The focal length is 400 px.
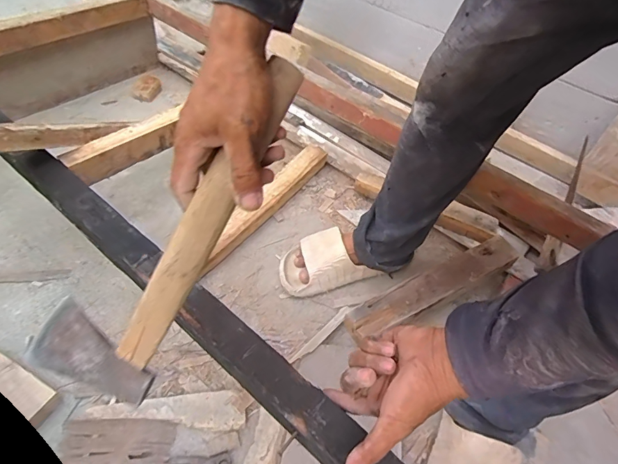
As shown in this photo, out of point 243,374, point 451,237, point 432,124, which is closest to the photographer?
point 243,374

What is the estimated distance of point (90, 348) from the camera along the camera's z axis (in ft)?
1.04

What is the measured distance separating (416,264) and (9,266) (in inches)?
34.33

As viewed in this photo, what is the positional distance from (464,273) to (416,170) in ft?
0.95

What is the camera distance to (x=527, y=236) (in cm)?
96.5

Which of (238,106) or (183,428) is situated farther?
(183,428)

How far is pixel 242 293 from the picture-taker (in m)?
0.82

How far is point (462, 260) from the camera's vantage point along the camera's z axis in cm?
85.1

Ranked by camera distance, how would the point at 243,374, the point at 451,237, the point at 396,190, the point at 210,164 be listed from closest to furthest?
the point at 210,164 < the point at 243,374 < the point at 396,190 < the point at 451,237

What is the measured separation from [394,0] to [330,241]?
0.85 metres

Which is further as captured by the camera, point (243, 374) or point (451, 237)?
point (451, 237)

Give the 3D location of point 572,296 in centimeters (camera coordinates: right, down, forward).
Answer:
(18.2, 4.4, 27.9)

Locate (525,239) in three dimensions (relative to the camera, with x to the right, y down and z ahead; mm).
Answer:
(518, 18, 968)

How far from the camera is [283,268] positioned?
0.84 metres

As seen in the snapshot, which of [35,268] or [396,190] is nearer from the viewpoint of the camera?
[396,190]

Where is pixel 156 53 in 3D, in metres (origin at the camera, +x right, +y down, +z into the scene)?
(-0.506, -0.589, 1.323)

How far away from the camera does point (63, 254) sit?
0.84 meters

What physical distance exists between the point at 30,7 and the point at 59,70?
3.127ft

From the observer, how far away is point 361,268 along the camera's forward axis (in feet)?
2.77

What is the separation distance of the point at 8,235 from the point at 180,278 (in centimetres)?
76.7

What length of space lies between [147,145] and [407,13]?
92.3 cm

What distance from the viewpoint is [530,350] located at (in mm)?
299

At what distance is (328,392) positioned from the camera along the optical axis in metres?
0.46
